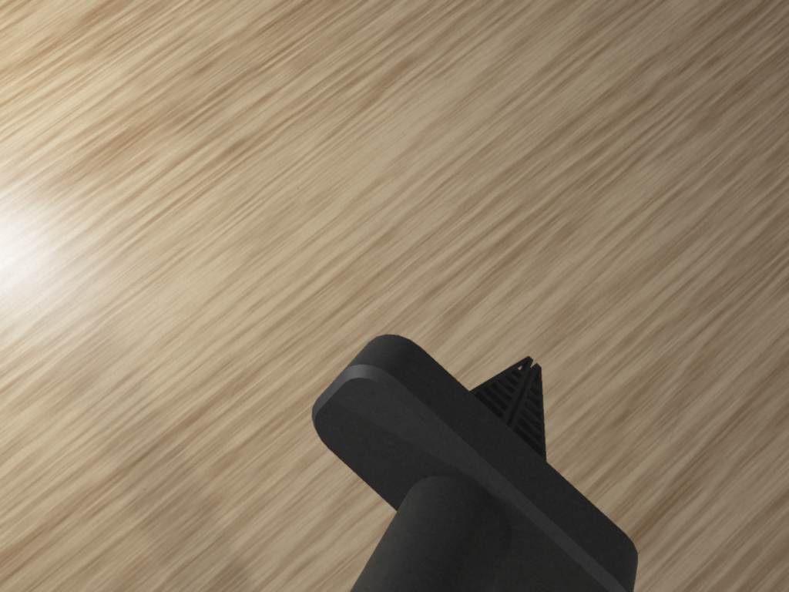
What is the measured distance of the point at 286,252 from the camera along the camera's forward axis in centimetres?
54.3

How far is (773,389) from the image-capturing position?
0.51 metres

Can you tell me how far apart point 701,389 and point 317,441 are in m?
0.30

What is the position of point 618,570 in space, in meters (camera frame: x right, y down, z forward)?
(0.081, 0.100, 0.238)

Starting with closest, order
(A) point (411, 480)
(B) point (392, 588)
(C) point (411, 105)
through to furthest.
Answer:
(B) point (392, 588), (A) point (411, 480), (C) point (411, 105)

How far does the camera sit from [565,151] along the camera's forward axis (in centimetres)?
56.5

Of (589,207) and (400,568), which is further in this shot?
(589,207)

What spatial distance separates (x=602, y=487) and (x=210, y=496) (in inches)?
11.66

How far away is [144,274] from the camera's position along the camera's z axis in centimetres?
53.9

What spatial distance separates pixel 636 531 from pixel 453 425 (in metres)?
0.32

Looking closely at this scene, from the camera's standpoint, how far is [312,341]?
20.66 inches

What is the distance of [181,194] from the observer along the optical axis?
0.56 meters

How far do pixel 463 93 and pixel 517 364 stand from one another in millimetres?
331

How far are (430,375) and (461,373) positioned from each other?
275mm

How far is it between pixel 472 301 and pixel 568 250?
0.297 ft

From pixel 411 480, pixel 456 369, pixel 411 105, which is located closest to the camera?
pixel 411 480

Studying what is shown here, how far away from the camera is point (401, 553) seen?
0.685 feet

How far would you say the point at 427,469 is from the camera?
0.24 m

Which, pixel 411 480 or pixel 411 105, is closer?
pixel 411 480

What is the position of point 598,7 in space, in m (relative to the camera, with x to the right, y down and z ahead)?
(0.186, -0.263, 0.600)

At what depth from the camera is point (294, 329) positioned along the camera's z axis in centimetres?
52.7

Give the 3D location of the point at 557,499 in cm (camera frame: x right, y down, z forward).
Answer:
(6.0, 7.6, 24.4)

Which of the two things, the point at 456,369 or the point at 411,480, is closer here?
the point at 411,480
